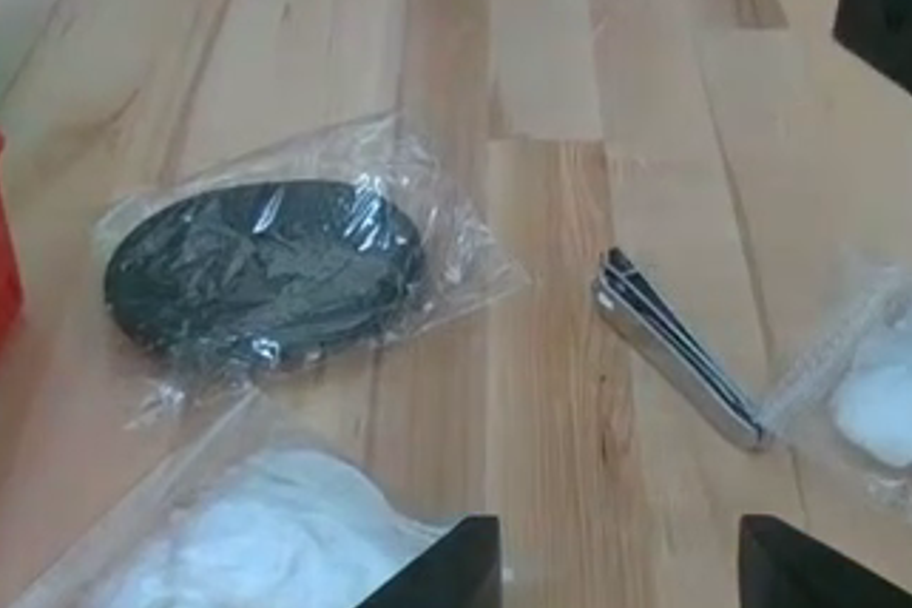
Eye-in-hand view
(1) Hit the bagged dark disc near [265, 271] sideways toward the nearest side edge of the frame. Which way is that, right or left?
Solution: left
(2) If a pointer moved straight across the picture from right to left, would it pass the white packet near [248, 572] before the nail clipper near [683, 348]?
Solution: no
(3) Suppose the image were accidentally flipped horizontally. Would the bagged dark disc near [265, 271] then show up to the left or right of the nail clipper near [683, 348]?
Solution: right
